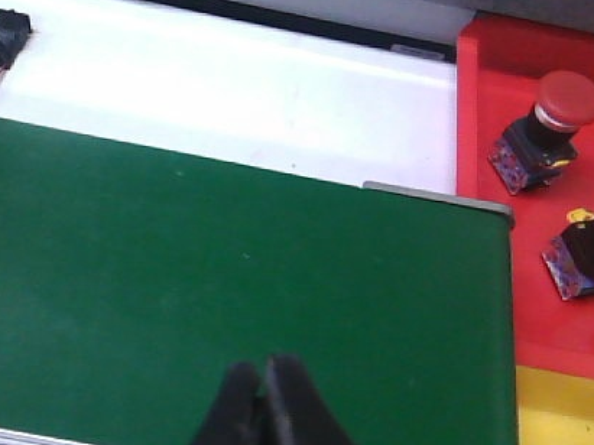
Pointing the fingers straight at the yellow tray located at [584, 429] calls for a shift of 17 cm to the right and 16 cm down.
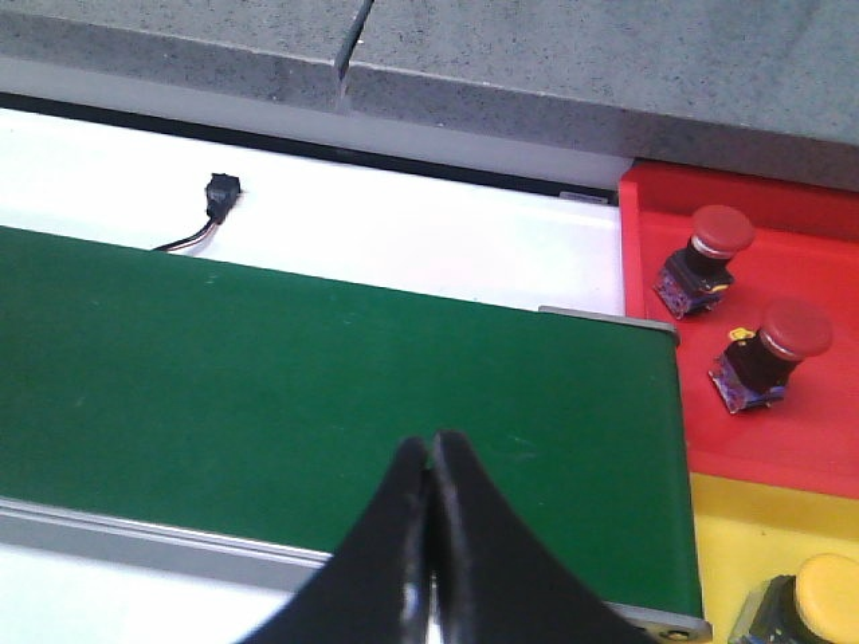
Pointing the fingers straight at the yellow plastic tray located at [756, 530] calls for a shift of 18 cm to the right and 18 cm down.
